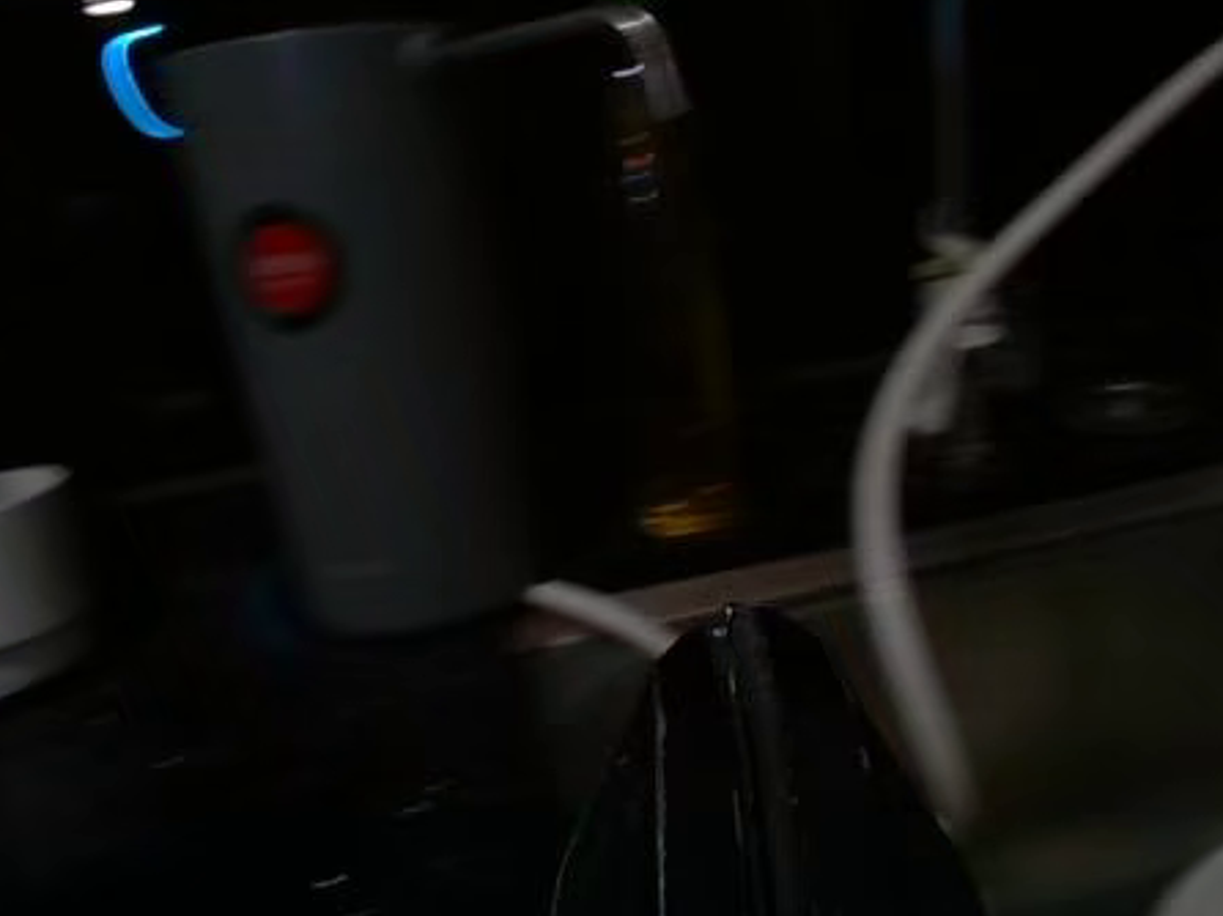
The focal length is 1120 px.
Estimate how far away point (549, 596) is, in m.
0.506
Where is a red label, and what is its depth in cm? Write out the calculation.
Position in the image: (289, 256)
Edges: (289, 220), (289, 322)
Apparent span = 322 − 220 = 102 px
True span ≈ 3.8 cm
Distance = focal length × true span ÷ apparent span = 1120 × 3.8 ÷ 102 = 41.7 cm
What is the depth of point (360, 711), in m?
0.415
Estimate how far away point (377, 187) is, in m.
0.414
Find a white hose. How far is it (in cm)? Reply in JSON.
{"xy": [878, 547], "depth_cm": 38.6}
